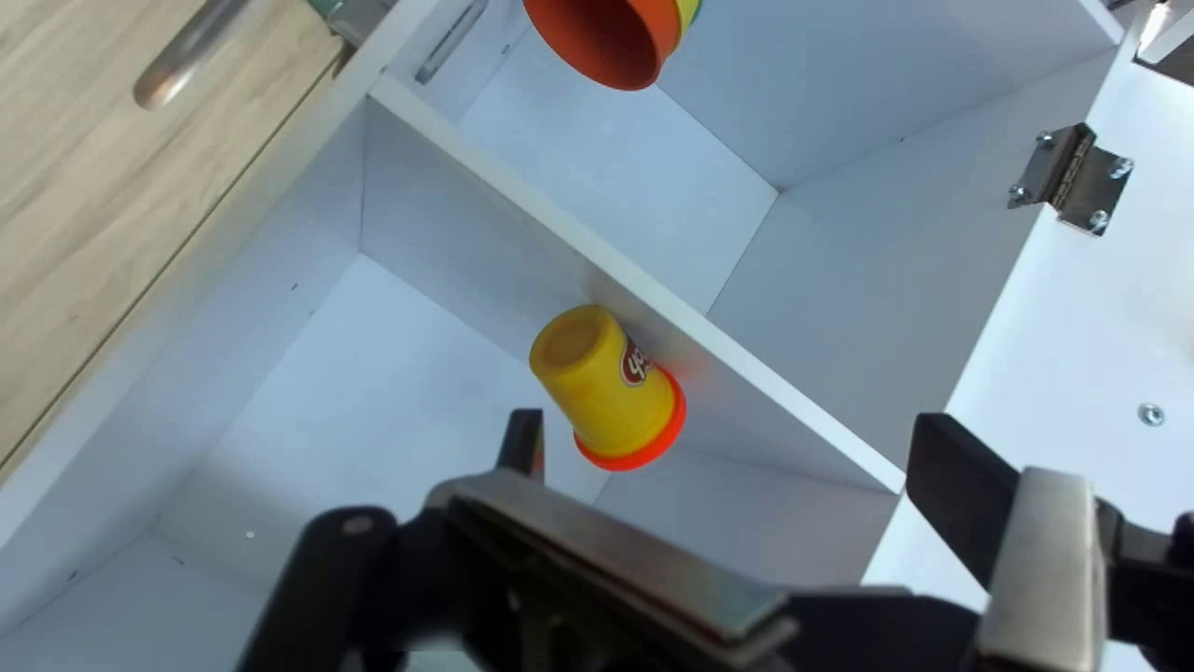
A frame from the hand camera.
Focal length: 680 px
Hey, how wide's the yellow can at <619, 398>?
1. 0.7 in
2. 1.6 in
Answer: 2
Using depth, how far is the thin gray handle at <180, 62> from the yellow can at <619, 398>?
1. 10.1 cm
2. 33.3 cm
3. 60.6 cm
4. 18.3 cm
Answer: 2
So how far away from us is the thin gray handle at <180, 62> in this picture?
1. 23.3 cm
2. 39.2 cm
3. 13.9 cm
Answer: 2
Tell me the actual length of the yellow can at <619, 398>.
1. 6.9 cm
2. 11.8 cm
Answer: 1
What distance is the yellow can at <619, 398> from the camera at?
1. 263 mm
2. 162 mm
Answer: 1
